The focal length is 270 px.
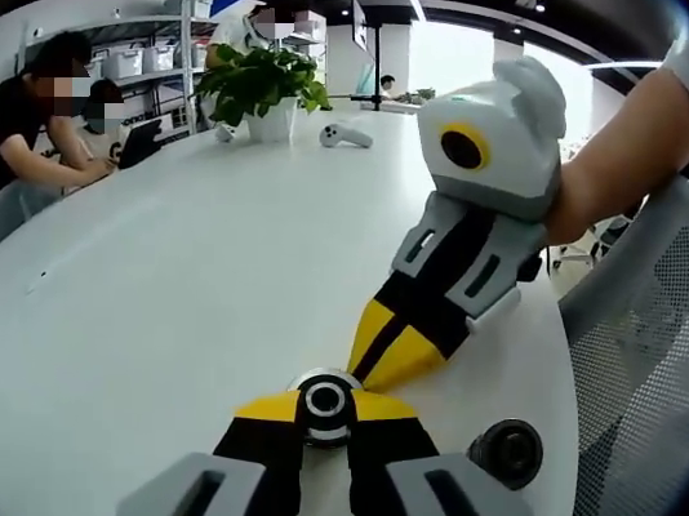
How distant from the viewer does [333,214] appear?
12.57 inches

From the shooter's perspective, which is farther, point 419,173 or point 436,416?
point 419,173

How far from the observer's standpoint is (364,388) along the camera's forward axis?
132 mm

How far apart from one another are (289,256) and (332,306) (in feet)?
0.25

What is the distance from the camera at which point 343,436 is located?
0.11 meters

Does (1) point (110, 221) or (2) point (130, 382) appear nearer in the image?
(2) point (130, 382)

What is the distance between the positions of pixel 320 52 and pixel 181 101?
2.56 metres

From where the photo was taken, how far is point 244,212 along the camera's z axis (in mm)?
327

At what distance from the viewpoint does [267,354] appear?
0.16 meters

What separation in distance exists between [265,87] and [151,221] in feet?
1.43

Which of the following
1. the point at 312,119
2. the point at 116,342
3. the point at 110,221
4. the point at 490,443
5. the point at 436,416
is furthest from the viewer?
the point at 312,119

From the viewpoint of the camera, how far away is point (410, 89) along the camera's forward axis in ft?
13.68

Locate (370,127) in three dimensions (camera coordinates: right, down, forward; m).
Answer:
(0.099, -0.484, 0.928)

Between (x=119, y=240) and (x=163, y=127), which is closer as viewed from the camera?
(x=119, y=240)

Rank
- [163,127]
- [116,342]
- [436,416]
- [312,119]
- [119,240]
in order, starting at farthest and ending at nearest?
[163,127], [312,119], [119,240], [116,342], [436,416]

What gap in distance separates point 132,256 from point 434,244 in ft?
1.03

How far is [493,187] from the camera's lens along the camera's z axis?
12.2 cm

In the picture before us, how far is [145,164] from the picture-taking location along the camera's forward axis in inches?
25.82

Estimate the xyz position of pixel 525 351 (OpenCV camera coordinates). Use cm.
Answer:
(13.4, 6.7, 16.1)

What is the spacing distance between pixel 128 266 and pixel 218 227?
11.9cm

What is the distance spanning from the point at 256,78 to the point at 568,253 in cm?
244.9

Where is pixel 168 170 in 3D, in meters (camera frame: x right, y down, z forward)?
(-0.423, -0.216, 0.541)

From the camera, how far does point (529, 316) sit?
0.19 m
